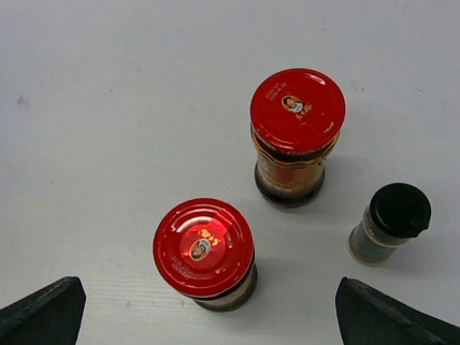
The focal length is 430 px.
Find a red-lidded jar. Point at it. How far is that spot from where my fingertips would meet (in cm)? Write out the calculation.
Where the fingertips would meet: at (207, 286), depth ≈ 14.9 cm
Red-lidded jar: at (202, 240), depth ≈ 27.4 cm
Ahead = object depth − fingertip depth = 27.4 − 14.9 = 12.5 cm
Right of the fingertips ≈ -0.3 cm
Down from the fingertips ≈ -1.2 cm
Distance = √(ahead² + right² + down²) = √(12.5² + (-0.3)² + (-1.2)²) = 12.6 cm
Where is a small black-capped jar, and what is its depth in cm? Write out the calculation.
Position in the image: (398, 212)
Edge pixels: (371, 201), (402, 243)
Size in pixels = √((402 − 371)² + (243 − 201)²) = 52 px
Real size ≈ 3.7 cm
Depth = focal length × real size / size in pixels = 430 × 3.7 / 52 = 30.6 cm
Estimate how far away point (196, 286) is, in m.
0.267
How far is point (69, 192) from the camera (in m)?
0.445
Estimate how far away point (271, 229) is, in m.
0.406
